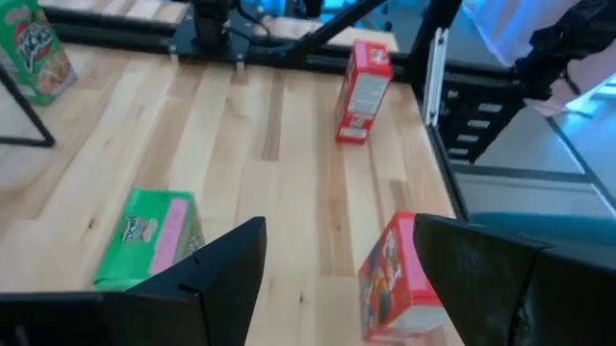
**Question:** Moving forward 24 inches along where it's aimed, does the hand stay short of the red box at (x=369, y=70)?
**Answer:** no

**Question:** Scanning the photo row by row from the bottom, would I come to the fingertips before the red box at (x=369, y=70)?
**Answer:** yes

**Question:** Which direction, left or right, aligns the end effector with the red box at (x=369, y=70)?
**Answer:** right

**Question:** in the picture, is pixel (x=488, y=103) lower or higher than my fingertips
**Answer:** higher

